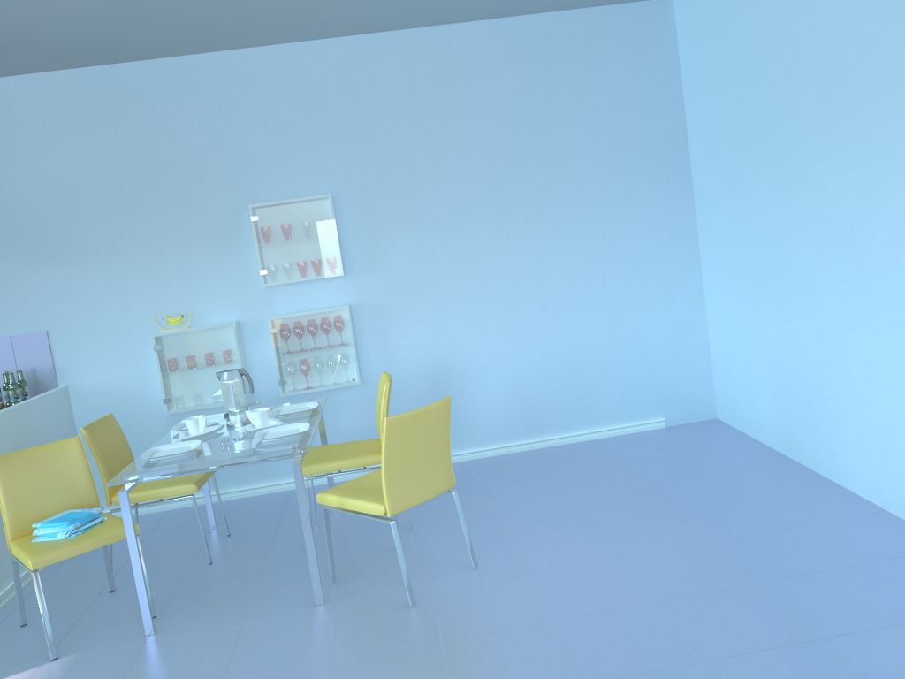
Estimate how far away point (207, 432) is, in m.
3.474
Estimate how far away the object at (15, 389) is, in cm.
415.2
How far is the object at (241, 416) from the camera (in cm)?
362.1
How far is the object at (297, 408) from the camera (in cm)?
373.0
